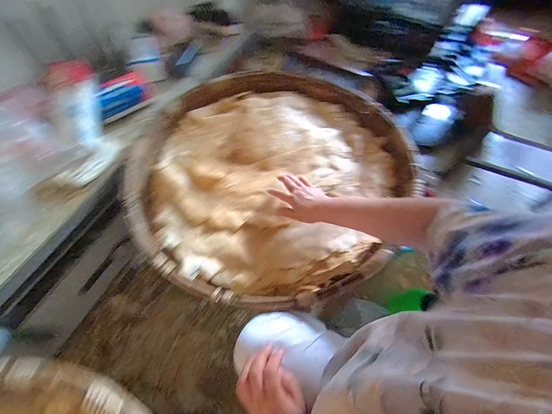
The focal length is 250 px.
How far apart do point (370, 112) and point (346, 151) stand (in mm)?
134

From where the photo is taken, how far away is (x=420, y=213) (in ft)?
1.352

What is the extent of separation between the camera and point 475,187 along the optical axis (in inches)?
41.84

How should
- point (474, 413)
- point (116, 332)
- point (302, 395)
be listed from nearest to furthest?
point (474, 413) → point (302, 395) → point (116, 332)

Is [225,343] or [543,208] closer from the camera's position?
[225,343]

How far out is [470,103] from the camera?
1161mm

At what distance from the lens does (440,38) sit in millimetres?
1323

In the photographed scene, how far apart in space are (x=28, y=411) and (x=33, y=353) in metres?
0.371

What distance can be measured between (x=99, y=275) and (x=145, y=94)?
598mm

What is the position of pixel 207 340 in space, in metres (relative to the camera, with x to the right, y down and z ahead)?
(-0.229, 0.447, 0.839)

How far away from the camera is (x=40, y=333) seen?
676mm

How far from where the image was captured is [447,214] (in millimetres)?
379

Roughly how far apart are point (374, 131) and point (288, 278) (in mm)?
476

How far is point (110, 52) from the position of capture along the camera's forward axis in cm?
78.5

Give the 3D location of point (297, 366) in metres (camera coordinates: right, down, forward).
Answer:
(0.035, 0.252, 0.398)

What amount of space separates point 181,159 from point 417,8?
1.322m

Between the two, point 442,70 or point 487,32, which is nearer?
point 487,32

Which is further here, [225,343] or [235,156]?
[225,343]

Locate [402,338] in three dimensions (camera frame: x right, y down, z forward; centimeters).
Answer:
(14.5, 15.1, 28.8)

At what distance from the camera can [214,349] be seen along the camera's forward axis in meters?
0.819

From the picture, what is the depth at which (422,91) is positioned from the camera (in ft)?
4.054

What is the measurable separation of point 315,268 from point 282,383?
232 mm

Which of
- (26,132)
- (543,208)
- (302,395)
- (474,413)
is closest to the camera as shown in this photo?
(474,413)
